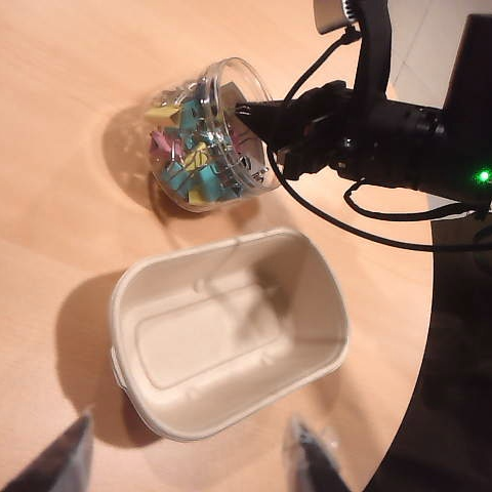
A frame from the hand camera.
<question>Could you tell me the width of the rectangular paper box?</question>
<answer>A grasp on the rectangular paper box requires a jaw opening of about 11.2 centimetres.</answer>
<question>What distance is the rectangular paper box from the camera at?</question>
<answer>Measured from the camera, the rectangular paper box is 34.8 centimetres away.</answer>
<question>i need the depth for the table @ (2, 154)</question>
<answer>Along the camera's viewing axis, the table is 31.6 centimetres out.</answer>
